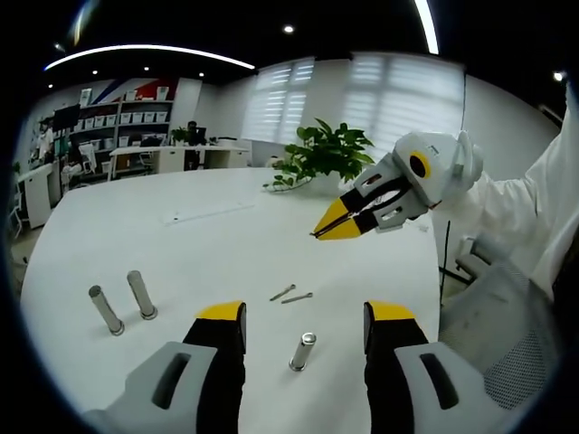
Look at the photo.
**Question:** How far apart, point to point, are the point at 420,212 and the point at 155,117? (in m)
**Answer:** The point at 155,117 lies at a distance from the point at 420,212 of about 5.186 m.

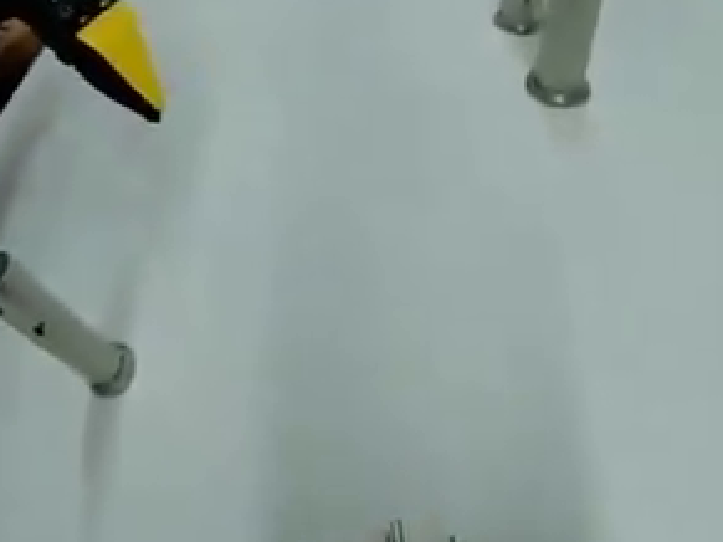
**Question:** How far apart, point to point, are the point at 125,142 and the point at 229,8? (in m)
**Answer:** The point at 229,8 lies at a distance from the point at 125,142 of about 0.115 m.

